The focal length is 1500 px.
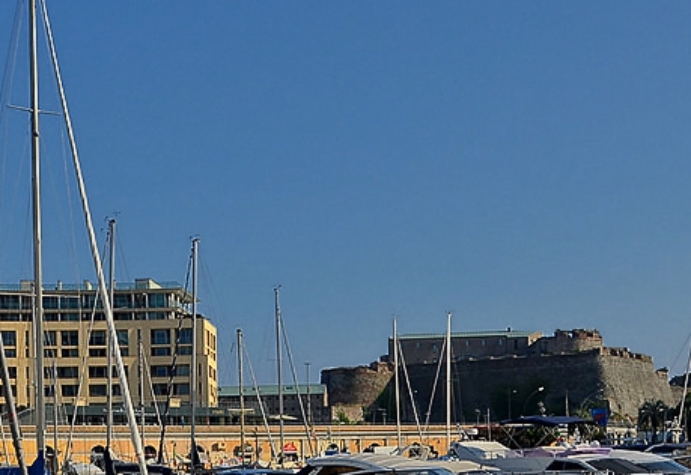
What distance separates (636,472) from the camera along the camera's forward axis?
4306 centimetres

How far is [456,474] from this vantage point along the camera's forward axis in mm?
37733

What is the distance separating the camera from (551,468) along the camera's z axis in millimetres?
42296

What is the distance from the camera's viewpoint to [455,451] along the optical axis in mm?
50966

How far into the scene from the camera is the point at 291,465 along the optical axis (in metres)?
61.6

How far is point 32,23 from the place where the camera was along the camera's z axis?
34.3 metres

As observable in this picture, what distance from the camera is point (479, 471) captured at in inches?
1595

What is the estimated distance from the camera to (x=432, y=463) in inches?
1550
